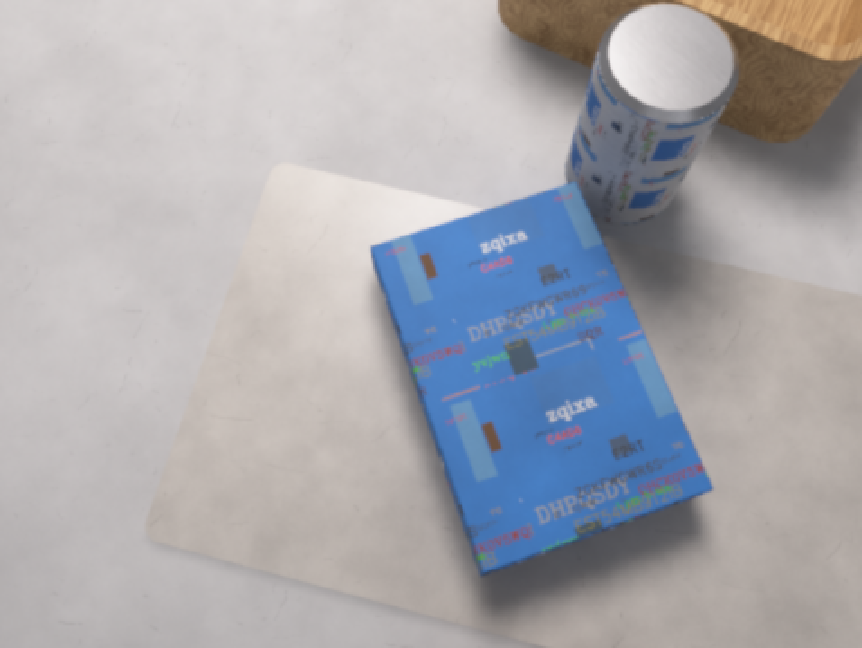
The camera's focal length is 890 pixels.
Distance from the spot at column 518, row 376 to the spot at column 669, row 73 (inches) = 6.4 inches
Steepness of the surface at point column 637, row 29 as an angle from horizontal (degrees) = 0°
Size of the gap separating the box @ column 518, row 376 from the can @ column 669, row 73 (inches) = 0.2 inches
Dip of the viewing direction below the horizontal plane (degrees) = 72°
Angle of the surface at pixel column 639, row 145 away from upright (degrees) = 0°
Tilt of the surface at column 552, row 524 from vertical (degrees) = 90°
